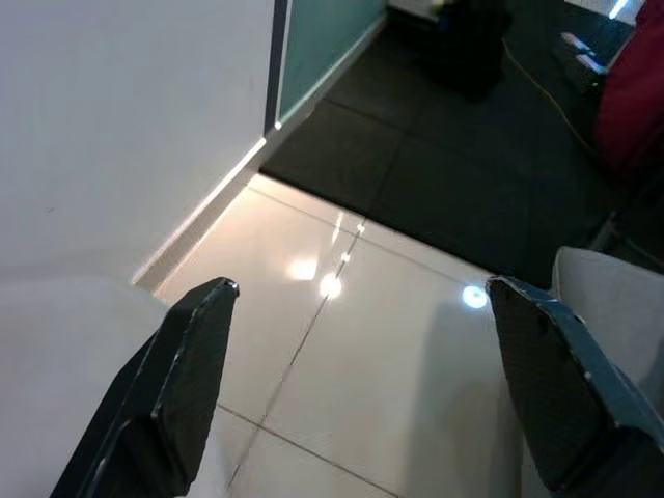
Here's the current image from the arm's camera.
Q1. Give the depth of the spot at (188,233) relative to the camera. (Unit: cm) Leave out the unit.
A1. 104.6

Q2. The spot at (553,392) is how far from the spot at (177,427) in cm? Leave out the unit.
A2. 6.8

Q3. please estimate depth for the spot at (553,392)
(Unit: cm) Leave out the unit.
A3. 7.9

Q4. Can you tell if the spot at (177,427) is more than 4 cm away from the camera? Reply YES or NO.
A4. YES

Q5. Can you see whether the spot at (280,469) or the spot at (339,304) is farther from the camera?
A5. spot at (339,304)

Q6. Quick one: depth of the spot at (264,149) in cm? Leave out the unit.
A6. 129.4

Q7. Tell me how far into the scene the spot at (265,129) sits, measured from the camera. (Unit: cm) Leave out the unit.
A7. 126.3

